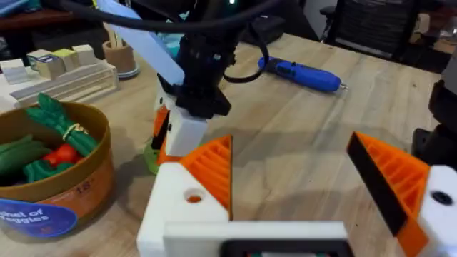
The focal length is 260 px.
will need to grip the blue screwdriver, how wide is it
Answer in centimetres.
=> 4 centimeters.
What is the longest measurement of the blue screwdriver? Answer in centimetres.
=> 20 centimeters.
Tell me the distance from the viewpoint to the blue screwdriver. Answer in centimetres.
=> 60 centimeters.
